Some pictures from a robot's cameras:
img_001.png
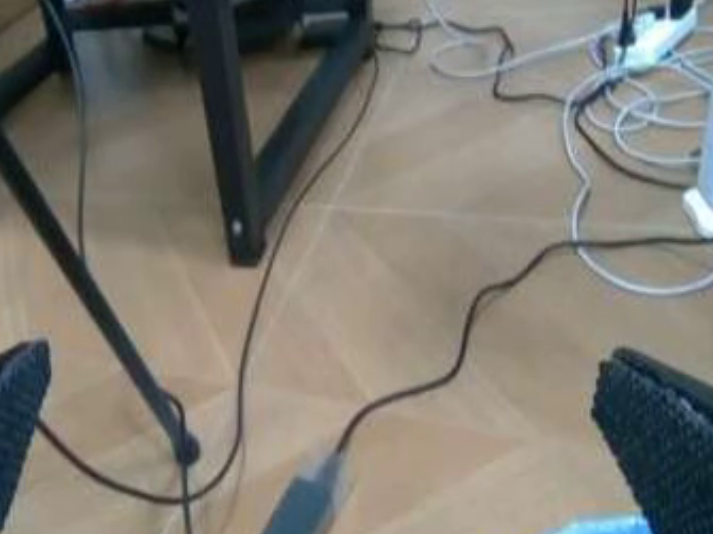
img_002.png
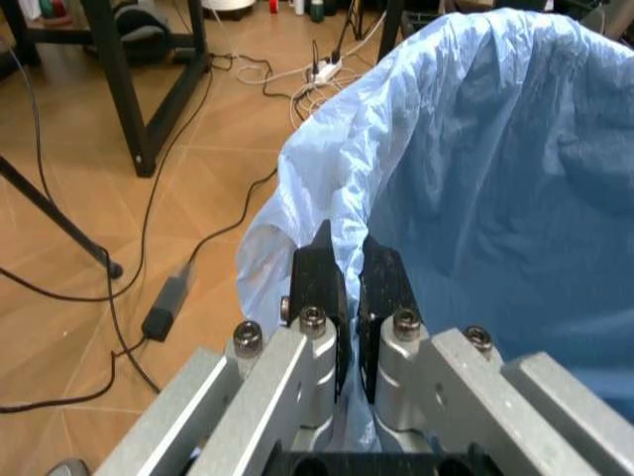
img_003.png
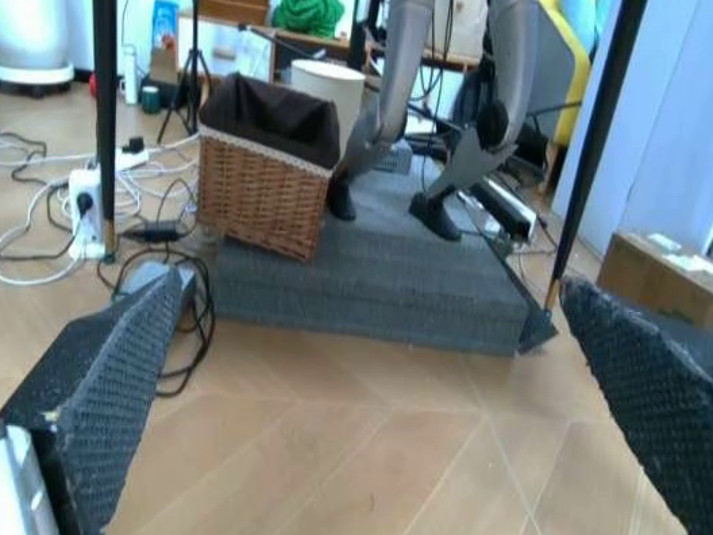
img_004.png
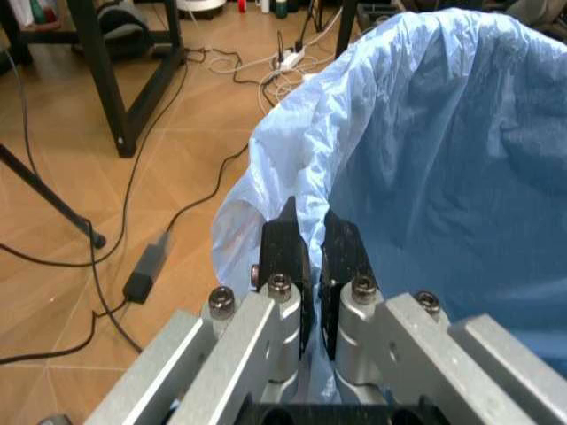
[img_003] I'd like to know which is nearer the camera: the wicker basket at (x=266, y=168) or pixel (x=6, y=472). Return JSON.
{"result": "pixel (x=6, y=472)"}
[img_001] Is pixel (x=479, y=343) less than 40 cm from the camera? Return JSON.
{"result": false}
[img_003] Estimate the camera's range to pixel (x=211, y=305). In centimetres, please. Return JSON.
{"result_cm": 105.1}
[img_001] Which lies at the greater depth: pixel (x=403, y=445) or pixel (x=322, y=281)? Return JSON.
{"result": "pixel (x=322, y=281)"}
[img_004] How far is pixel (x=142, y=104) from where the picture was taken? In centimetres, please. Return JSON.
{"result_cm": 120.0}
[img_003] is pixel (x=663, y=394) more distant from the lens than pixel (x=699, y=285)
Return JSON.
{"result": false}
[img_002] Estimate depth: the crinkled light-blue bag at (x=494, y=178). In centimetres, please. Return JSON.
{"result_cm": 17.4}
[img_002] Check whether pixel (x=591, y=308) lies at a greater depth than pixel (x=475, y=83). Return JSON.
{"result": true}
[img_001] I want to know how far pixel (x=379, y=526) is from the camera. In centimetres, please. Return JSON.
{"result_cm": 76.8}
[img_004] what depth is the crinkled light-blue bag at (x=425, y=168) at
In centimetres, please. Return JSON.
{"result_cm": 17.8}
